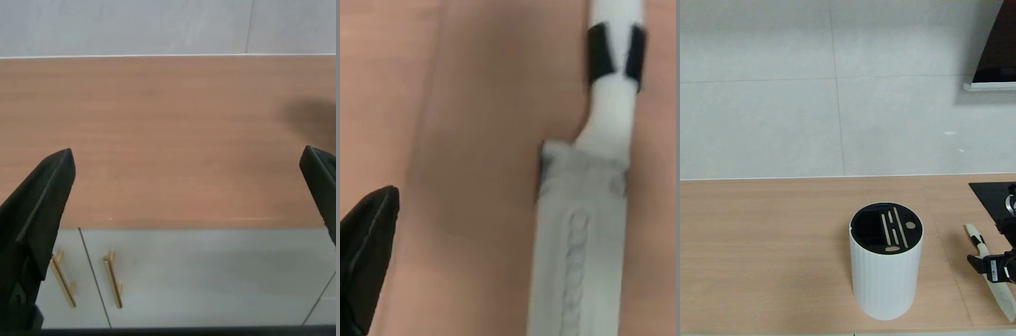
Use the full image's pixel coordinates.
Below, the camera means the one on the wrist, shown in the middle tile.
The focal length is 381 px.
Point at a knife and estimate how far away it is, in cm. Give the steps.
Location: (580, 290)
Edge pixels: (537, 200), (626, 208)
Size in pixels = sqrt((626 - 537)**2 + (208 - 200)**2) = 89 px
Real size ~ 4.7 cm
Depth = focal length * real size / size in pixels = 381 * 4.7 / 89 = 20.1 cm
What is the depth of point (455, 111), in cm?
22.8
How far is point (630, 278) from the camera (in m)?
0.200
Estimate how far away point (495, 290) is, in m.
0.200
